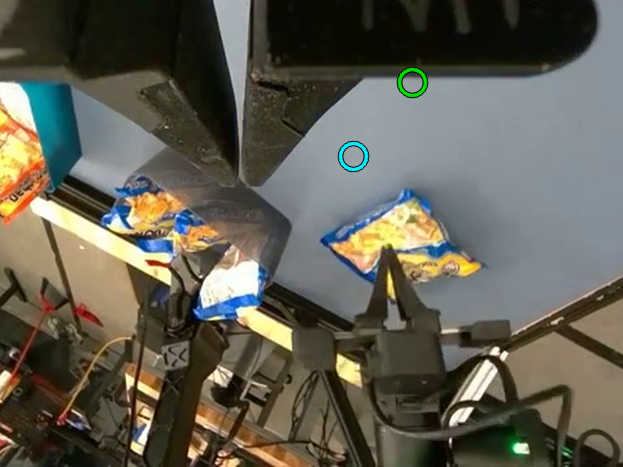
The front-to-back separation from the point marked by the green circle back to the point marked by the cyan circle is 3 inches.
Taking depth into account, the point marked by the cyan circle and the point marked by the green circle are 4 inches apart.
